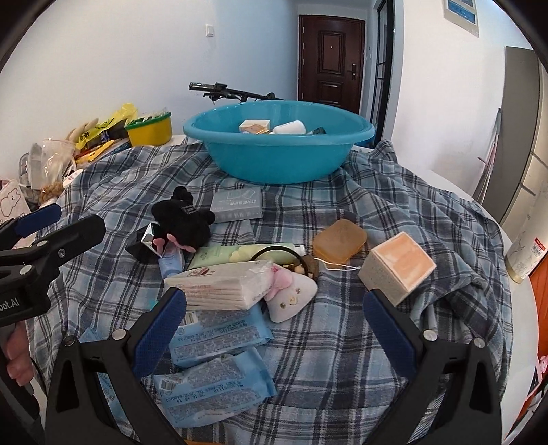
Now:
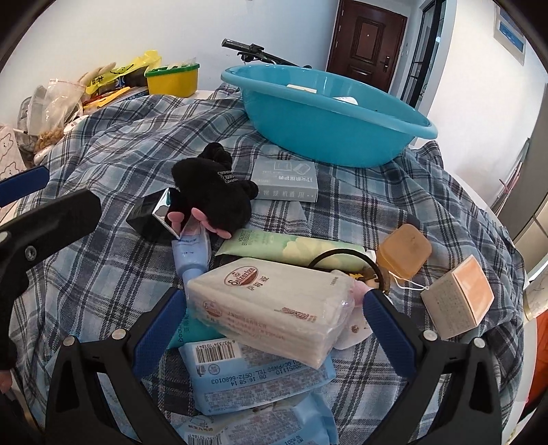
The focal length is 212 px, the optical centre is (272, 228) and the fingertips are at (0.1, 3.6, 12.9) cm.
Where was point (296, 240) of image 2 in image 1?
[239, 249]
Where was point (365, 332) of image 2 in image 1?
[293, 308]
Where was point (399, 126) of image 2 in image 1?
[333, 141]
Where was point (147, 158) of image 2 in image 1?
[135, 203]
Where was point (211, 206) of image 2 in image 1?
[179, 232]
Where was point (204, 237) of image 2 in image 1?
[179, 253]
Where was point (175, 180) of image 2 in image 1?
[154, 217]
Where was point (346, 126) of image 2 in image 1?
[286, 152]
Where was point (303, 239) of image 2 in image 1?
[245, 246]
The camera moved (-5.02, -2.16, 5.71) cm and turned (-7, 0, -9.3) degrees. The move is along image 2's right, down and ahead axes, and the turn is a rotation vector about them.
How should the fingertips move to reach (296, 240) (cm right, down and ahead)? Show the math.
Same point in image 1: (239, 249)
Lens distortion: small
Corrected for the turn = (239, 249) rotated by (7, 0, 9.3) degrees = (238, 218)
Parallax in x = 238 - 296 = -58 px
Pixels from centre = 238 - 272 = -34 px
Depth = (focal length × move right - pixels from centre × move ahead) / parallax = (212 × (-5.02) - (-34) × 5.71) / (-58) = (-1064.24 - (-194.14)) / (-58) = -870.1 / (-58) = 15.0 cm
Right of the camera = (x - centre x) × depth / focal length = (296 - 272) × 15.0 / 212 = 1.7 cm
Down from the camera = (y - centre y) × depth / focal length = (240 - 228) × 15.0 / 212 = 0.8 cm
Offset = (right, down, depth) - fingertips = (1.7, 0.8, 15.0) - (0.1, 3.6, 12.9) = (1.6, -2.8, 2.1) cm
Would the fingertips close on that exact spot? no
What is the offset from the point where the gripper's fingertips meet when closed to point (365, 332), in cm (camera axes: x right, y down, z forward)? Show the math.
Same point in image 1: (293, 308)
Lens distortion: too large to triangulate
Depth by eye ≈ 11.0 cm
Right of the camera ≈ 5.7 cm
Down from the camera ≈ 6.4 cm
Offset = (right, down, depth) - fingertips = (5.7, 6.4, 11.0) - (0.1, 3.6, 12.9) = (5.6, 2.8, -1.9) cm
Would the fingertips close on that exact spot? no
